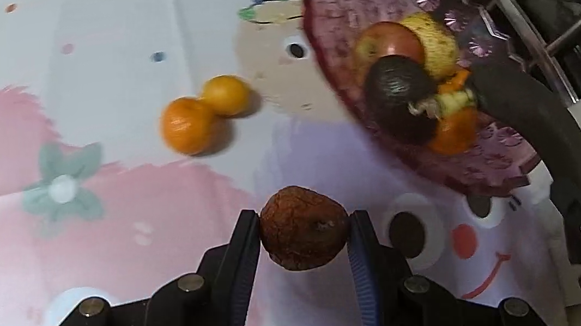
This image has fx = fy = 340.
Input: Taking the childish cartoon-print cloth located at (44,194) as reference, does the apple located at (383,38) lie to the right or left of it in the picture?
Output: right
Input: in this photo, which way does the childish cartoon-print cloth located at (44,194) have to slide to end up at the wrinkled brown fruit located at (304,228): right or left?
Output: right
Input: Robot gripper fingers open to 0.017 metres: is the wrinkled brown fruit located at (304,228) narrow enough to fit between them?
Output: no
Input: Imagine the robot picked up the wrinkled brown fruit located at (304,228) and placed it at the childish cartoon-print cloth located at (44,194). Would it have moved the object closer to the camera or farther from the camera?
Output: farther
Input: Given the location of the childish cartoon-print cloth located at (44,194), what camera-frame translation (left/right, up/down, forward/back) would bring the dark avocado located at (395,83) to it? (Unit: metres) Round it. Positive means left and down and forward.
Output: 0.25, 0.08, -0.03
Input: Tell me whether the apple needs to go down or up in the image to reach the childish cartoon-print cloth located at (44,194).
Output: down
Input: to bring the apple to the wrinkled brown fruit located at (304,228), closer to camera or farther from camera?
Output: closer
